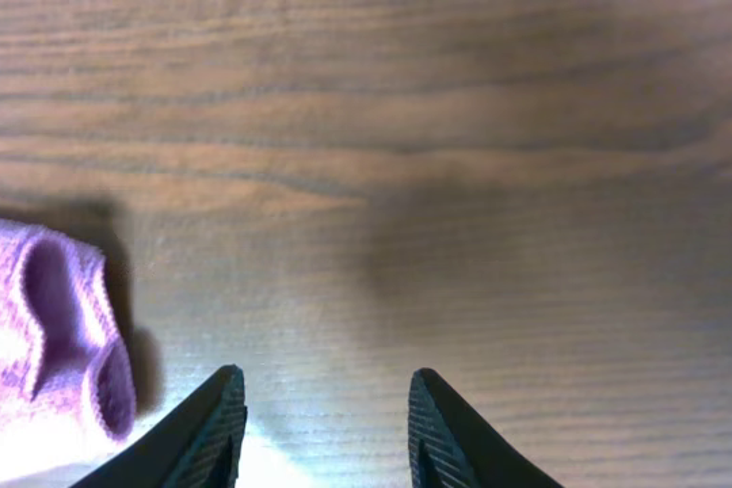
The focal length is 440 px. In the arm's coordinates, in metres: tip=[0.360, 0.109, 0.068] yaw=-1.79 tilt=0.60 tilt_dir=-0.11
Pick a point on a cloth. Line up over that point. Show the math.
Cloth: at (18, 397)
Spot straight below the gripper: (340, 365)
Error right in the image ≈ -0.114 m
Error up in the image ≈ -0.011 m
Image right, in the arm's axes = (cos(yaw), sin(yaw)) = (cos(-1.79), sin(-1.79)) = (-0.217, -0.976)
Image up, in the arm's axes = (-sin(yaw), cos(yaw)) = (0.976, -0.217)
Move = error right × image right + error up × image up = -0.114 × (-0.217, -0.976) + (-0.011) × (0.976, -0.217) = (0.014, 0.114) m
Target = tip + move = (0.360, 0.109) + (0.014, 0.114) = (0.374, 0.223) m
Length of the move = √(0.014² + 0.114²) = 0.115 m
Lined up to begin with (within 0.02 m)? 0.115 ≥ 0.02, so no
